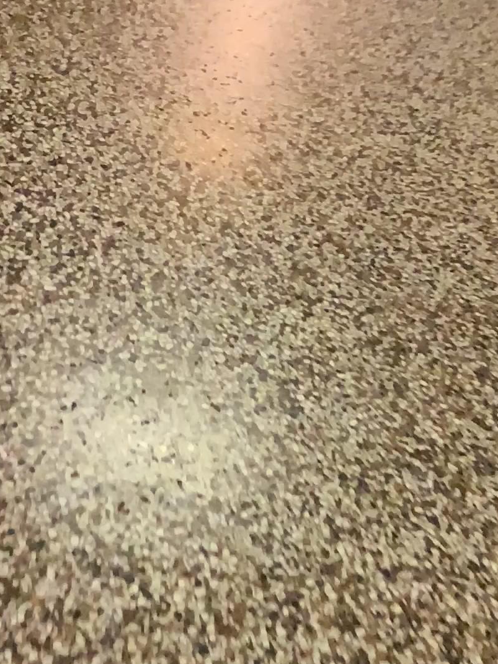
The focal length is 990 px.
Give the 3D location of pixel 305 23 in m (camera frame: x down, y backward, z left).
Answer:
(-0.94, -3.08, -0.17)

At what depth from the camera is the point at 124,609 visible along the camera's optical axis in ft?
4.55

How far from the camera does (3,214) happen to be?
1.96 m

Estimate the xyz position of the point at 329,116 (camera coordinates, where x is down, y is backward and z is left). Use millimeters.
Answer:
(-572, -2679, -213)

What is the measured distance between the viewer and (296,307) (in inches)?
79.6

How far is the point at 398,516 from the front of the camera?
5.48ft

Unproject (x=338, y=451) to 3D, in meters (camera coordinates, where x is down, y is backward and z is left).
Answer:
(0.21, -1.75, -0.16)

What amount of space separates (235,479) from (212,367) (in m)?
0.26

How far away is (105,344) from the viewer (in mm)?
1783

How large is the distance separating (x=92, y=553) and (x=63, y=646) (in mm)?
161

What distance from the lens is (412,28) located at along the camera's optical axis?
332 cm

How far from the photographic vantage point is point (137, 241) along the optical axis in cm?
203

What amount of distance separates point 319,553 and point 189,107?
1.33 m

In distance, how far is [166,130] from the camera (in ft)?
7.82

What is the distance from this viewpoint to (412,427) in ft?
6.06
